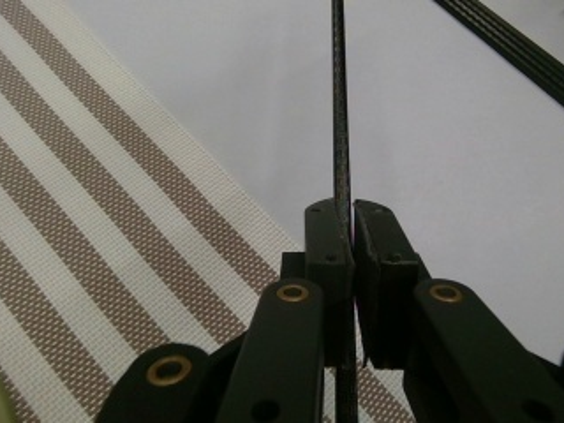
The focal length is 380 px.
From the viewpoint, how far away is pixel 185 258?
0.15 m

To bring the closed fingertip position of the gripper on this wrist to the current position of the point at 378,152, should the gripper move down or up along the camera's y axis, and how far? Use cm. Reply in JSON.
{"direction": "up", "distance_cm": 3.4}

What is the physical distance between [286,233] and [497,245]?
0.10 m

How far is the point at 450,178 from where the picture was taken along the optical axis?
0.17m

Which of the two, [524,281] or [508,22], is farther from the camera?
[508,22]

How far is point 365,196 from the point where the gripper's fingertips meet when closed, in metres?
0.06

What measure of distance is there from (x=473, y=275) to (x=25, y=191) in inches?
7.39

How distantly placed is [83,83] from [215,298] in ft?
0.39

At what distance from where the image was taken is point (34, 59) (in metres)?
0.18

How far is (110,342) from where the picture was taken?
14.0 centimetres

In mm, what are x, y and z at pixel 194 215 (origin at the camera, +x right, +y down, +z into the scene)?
(-35, 2, 160)

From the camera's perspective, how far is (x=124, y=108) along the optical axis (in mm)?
177

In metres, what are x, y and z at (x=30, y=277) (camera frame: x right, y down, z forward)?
(-0.092, 0.024, 0.147)

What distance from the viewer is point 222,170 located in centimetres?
16.9

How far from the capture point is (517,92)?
0.649ft

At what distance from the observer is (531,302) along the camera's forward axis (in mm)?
154

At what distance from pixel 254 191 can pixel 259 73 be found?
0.212 ft

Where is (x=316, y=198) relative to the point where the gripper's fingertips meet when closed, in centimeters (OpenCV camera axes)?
(-0.4, -1.2, 5.6)

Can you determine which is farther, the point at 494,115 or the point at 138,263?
the point at 494,115

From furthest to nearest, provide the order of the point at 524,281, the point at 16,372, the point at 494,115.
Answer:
the point at 494,115 → the point at 524,281 → the point at 16,372

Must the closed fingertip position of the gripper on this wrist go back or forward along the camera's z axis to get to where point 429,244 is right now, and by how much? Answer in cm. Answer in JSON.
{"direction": "forward", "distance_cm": 5.0}

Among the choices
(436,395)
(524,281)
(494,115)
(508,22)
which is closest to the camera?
(436,395)

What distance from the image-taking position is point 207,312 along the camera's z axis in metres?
0.15

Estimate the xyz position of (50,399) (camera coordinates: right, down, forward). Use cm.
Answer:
(-7.7, 6.3, 13.3)

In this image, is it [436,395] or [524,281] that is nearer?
[436,395]

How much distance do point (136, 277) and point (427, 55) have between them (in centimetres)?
18.3

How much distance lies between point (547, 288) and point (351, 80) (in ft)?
0.44
